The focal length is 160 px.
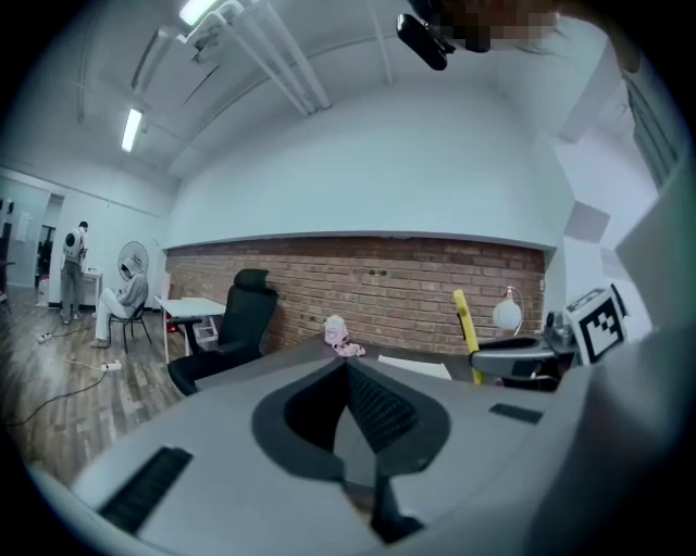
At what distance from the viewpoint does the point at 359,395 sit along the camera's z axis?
8.0 cm

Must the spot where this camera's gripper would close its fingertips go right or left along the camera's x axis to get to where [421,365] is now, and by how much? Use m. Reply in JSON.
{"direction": "right", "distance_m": 0.268}

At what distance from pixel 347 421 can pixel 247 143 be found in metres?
2.69

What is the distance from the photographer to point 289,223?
1110 mm

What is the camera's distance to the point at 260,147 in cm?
141.1

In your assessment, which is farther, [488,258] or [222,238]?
[222,238]

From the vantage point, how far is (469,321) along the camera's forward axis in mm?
182

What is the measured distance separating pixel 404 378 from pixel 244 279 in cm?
135.6

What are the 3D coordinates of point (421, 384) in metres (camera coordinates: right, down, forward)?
(0.033, 0.047, 0.061)

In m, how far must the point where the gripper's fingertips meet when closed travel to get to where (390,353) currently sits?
0.83

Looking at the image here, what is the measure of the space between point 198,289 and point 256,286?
1426 millimetres

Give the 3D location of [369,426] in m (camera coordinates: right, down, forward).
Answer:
(0.012, 0.079, 0.069)

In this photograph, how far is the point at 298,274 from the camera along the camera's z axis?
1.20 meters

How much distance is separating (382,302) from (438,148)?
1065 millimetres

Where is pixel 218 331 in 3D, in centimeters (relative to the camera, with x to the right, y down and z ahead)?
(-106.3, 44.9, 112.0)

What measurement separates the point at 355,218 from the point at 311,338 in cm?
76.2

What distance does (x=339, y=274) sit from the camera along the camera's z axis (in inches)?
42.67

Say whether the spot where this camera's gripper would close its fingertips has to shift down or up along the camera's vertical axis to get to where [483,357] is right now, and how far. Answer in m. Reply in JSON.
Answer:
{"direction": "down", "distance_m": 0.044}

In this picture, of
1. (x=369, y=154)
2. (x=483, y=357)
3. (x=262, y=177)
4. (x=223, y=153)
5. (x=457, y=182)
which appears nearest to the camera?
(x=483, y=357)

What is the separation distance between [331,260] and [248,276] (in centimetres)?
65.2

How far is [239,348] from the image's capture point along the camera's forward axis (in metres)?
0.71

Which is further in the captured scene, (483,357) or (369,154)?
(369,154)

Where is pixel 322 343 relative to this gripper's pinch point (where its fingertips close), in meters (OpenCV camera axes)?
(-0.143, 0.316, 0.765)

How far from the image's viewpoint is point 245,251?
144.1 centimetres

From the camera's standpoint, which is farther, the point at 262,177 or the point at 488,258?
the point at 262,177

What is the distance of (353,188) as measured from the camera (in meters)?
0.97

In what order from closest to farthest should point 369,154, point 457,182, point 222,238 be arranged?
point 457,182, point 369,154, point 222,238
